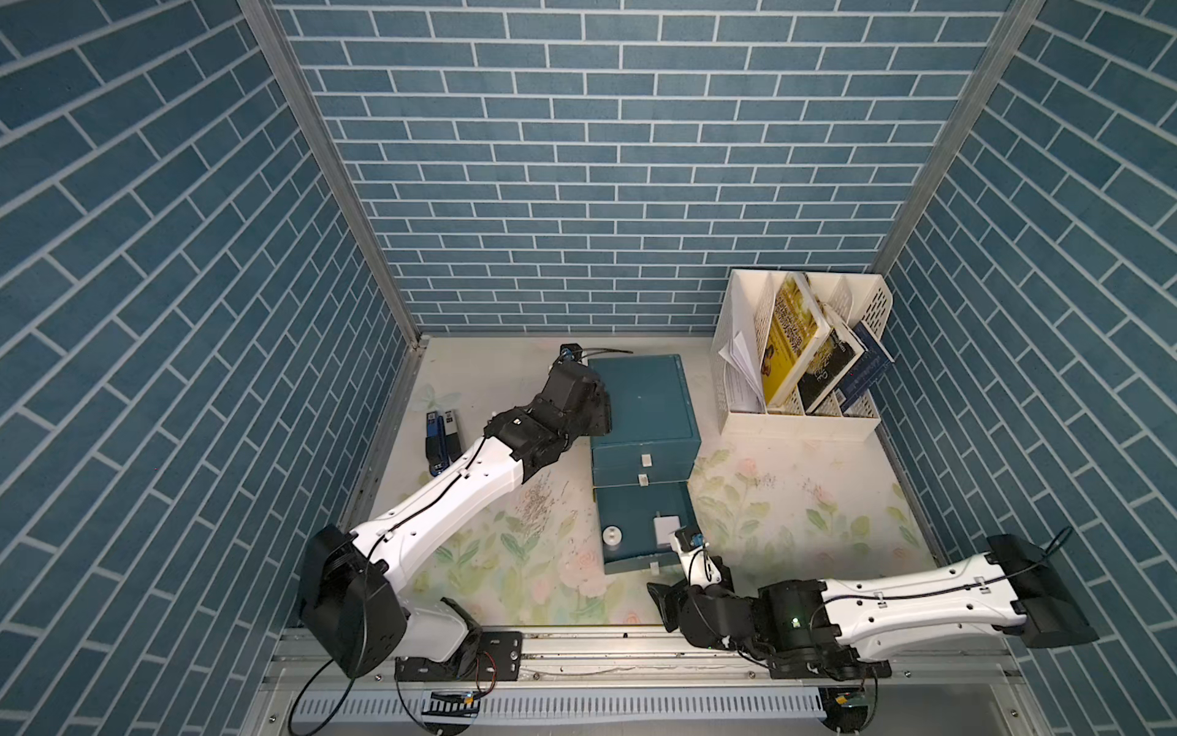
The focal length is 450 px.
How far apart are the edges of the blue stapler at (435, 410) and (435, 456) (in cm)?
11.8
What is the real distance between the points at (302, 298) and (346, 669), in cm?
66.6
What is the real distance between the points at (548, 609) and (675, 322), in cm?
77.7
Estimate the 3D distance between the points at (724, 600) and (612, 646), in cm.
33.7
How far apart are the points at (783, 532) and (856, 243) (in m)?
0.69
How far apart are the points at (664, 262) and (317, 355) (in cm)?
76.4
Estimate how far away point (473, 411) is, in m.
1.08
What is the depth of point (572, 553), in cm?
86.5
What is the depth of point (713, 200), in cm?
96.8
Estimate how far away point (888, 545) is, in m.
0.89
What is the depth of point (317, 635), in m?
0.43
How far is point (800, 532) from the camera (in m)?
0.90
